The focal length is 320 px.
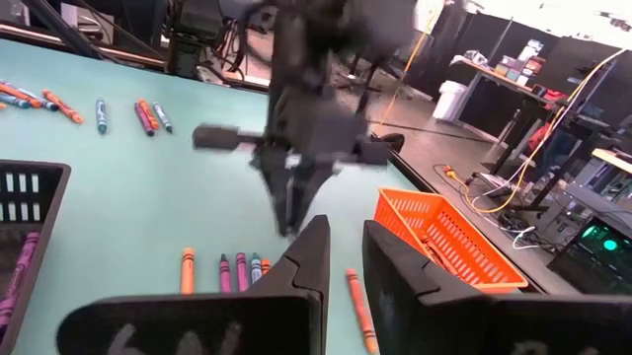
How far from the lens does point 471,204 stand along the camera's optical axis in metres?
2.687

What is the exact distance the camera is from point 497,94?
13.700ft

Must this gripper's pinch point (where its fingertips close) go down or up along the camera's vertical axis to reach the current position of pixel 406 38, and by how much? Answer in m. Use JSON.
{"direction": "up", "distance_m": 0.127}

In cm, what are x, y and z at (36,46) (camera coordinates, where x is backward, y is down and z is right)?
(-50.0, -20.9, -44.8)

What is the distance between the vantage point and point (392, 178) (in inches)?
22.65

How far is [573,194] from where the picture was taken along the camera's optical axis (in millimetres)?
2253

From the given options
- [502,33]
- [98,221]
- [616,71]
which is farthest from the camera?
[502,33]

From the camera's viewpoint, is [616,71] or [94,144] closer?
[94,144]

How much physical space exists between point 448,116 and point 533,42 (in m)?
1.447

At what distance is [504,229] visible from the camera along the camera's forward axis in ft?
8.159

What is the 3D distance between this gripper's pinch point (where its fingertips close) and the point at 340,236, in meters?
0.281

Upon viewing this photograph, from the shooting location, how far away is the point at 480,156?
4.061 metres

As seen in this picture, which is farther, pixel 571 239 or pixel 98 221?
pixel 571 239

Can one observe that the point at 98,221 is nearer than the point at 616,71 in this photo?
Yes

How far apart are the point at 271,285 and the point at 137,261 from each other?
0.248 meters

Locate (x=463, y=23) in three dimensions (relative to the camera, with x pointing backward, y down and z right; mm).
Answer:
(-4166, -2050, 1872)

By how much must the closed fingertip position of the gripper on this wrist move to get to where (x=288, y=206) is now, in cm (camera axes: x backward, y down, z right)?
(-19.7, 0.7, -4.1)

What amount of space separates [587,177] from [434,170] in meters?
1.161

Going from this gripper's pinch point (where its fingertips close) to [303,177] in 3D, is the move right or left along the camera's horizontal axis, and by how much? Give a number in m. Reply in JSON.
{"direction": "left", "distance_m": 0.026}

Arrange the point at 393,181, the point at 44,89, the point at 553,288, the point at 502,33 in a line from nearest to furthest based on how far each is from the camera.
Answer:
the point at 44,89, the point at 393,181, the point at 553,288, the point at 502,33

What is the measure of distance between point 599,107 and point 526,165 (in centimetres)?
69.0

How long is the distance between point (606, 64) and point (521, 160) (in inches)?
43.01

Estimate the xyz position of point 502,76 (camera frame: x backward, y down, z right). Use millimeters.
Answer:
(-3600, -1167, 2053)

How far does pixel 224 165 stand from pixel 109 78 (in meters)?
0.267

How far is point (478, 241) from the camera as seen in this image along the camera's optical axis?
15.17 inches

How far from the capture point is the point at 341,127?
0.248 metres

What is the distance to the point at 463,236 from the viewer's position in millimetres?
402
